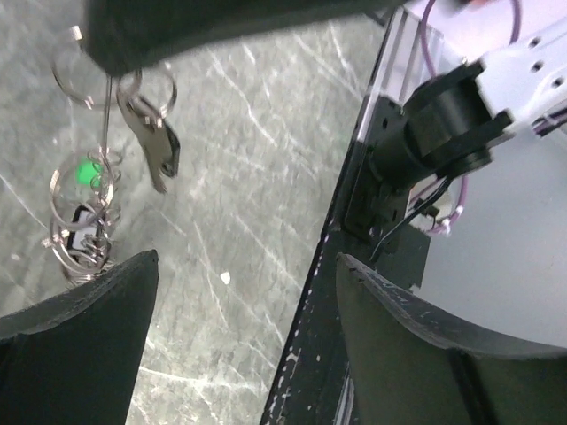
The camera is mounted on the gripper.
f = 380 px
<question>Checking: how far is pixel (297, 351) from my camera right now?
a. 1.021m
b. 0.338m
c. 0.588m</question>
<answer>b.</answer>
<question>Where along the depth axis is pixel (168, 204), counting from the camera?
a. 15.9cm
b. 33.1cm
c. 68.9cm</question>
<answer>b.</answer>
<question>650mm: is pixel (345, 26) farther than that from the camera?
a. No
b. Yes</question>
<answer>a.</answer>
